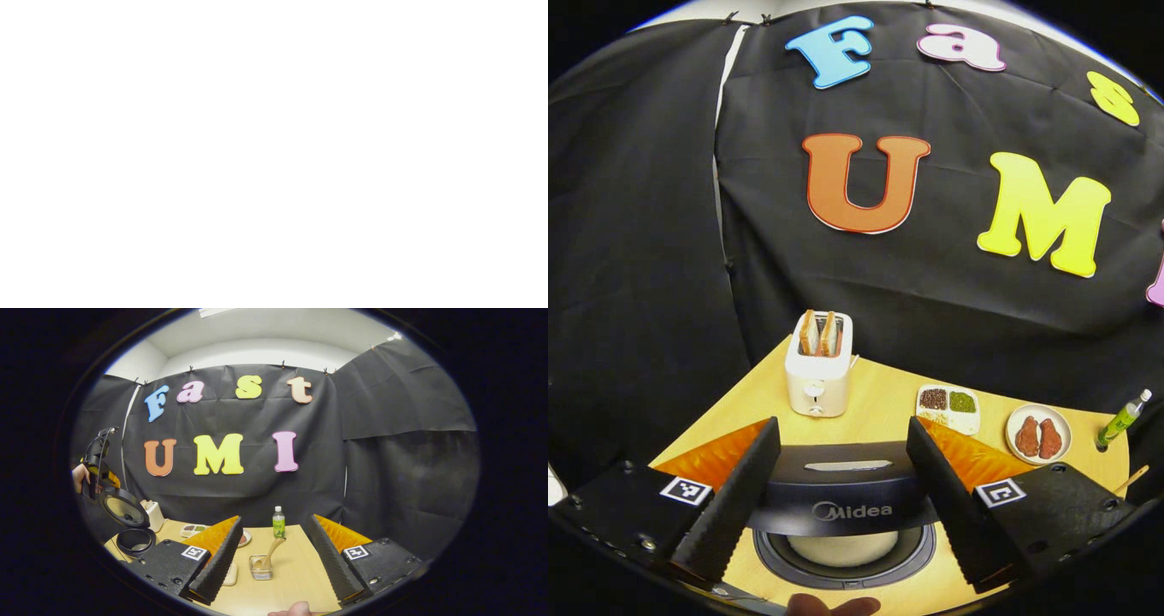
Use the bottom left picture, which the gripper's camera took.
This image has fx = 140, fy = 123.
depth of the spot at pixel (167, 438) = 30.4 inches
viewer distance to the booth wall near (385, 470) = 23.9 inches
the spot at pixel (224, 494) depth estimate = 34.0 inches
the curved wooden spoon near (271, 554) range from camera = 15.2 inches
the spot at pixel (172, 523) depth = 26.2 inches
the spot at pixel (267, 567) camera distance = 13.2 inches
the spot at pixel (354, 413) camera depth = 32.3 inches
